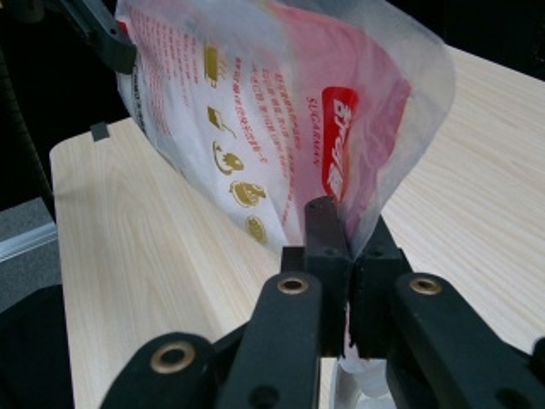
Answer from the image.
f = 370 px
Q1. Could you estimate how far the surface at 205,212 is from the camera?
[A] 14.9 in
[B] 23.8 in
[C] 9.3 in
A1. [A] 14.9 in

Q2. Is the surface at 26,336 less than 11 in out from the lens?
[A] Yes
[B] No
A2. [B] No

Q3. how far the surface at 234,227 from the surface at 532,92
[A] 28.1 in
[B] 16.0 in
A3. [B] 16.0 in

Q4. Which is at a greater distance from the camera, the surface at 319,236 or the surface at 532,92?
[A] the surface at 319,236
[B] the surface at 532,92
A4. [B] the surface at 532,92

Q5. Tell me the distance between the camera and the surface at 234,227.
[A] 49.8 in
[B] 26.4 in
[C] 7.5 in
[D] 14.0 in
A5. [D] 14.0 in

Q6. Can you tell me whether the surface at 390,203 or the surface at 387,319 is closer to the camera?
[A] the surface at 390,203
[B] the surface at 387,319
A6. [B] the surface at 387,319

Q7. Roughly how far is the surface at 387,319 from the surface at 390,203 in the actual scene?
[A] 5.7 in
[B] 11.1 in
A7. [B] 11.1 in

